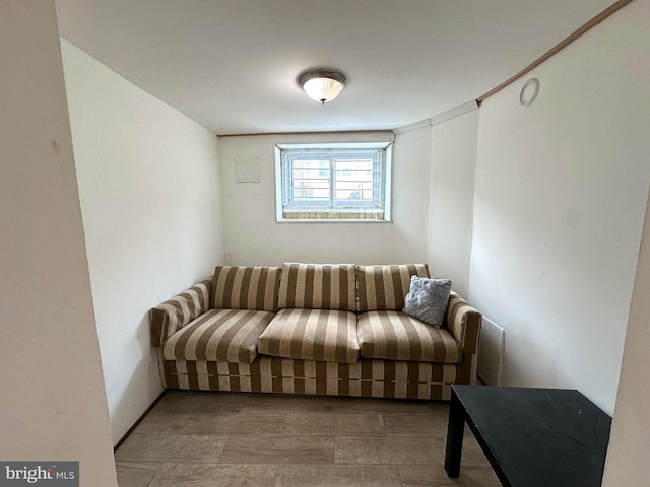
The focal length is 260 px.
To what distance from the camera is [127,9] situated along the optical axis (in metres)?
1.04

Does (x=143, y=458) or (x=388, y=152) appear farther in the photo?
(x=388, y=152)

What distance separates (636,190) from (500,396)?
3.43 feet

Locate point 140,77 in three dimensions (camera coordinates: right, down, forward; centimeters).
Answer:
(-114, -103, 157)

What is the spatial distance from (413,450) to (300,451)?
652 mm

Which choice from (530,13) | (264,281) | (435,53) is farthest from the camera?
(264,281)

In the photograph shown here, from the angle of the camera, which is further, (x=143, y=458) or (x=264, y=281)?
(x=264, y=281)

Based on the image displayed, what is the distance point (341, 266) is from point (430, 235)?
99cm

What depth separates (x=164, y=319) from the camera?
1781mm

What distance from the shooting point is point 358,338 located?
6.16 ft

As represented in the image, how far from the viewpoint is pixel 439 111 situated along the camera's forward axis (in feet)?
7.29

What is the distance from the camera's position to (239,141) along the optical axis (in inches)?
111

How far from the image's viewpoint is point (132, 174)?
165 cm

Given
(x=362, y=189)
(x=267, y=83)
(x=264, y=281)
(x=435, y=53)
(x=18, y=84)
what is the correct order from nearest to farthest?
(x=18, y=84) → (x=435, y=53) → (x=267, y=83) → (x=264, y=281) → (x=362, y=189)

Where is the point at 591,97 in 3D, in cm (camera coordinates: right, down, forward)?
(123, -67, 118)

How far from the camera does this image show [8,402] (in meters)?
0.43

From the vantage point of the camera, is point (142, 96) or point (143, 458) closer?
point (143, 458)

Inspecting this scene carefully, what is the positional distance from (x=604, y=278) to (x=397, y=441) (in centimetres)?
136

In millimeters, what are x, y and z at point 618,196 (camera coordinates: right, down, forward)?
(1238, -199, 1077)

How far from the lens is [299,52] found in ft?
4.41

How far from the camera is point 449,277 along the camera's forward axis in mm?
2422

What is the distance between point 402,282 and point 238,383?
1.58 meters

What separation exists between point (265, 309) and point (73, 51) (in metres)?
2.05
